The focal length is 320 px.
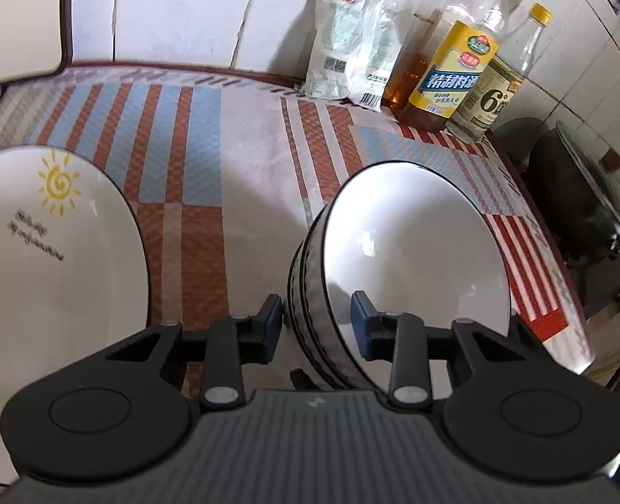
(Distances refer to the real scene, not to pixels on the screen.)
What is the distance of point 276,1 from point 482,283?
0.336 metres

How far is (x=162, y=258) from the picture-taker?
0.200 metres

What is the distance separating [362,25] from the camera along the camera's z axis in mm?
292

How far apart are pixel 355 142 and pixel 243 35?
0.182 metres

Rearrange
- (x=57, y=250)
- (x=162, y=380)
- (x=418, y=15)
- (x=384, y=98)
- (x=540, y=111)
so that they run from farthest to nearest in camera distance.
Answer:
(x=540, y=111), (x=384, y=98), (x=418, y=15), (x=57, y=250), (x=162, y=380)

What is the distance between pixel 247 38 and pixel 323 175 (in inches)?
7.67

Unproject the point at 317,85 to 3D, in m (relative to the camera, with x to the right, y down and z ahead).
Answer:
(0.008, -0.188, 0.332)

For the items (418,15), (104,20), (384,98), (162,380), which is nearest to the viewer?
(162,380)

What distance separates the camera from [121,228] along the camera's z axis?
0.152m

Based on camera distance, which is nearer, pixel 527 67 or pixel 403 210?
pixel 403 210

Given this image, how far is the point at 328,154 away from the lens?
1.004 ft

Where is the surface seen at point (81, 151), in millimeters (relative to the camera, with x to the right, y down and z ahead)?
(-193, -80, 212)

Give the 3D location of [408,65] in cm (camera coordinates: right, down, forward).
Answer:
(13.1, -24.5, 36.1)

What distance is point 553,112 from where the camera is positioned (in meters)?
0.481

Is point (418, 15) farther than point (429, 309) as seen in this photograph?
Yes

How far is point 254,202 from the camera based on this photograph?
9.73 inches

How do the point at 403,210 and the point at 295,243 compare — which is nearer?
the point at 403,210

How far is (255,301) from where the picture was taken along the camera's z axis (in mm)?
209

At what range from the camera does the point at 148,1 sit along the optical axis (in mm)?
231

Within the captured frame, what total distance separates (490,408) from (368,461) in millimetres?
28

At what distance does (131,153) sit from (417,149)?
31.7cm

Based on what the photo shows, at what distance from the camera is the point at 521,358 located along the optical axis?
2.67 inches
